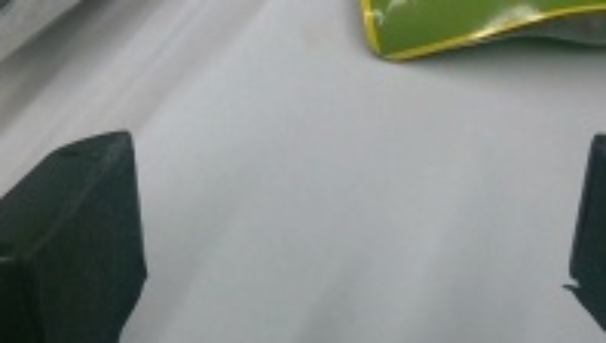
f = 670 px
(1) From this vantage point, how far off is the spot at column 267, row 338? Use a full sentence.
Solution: The distance between the lens and the spot at column 267, row 338 is 140 mm.
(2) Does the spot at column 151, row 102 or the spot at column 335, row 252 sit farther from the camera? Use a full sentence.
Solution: Depth comparison of the spot at column 151, row 102 and the spot at column 335, row 252: the farther is the spot at column 151, row 102.
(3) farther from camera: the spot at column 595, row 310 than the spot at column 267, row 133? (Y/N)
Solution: N
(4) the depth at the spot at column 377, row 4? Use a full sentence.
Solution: The spot at column 377, row 4 sits 189 mm from the camera.
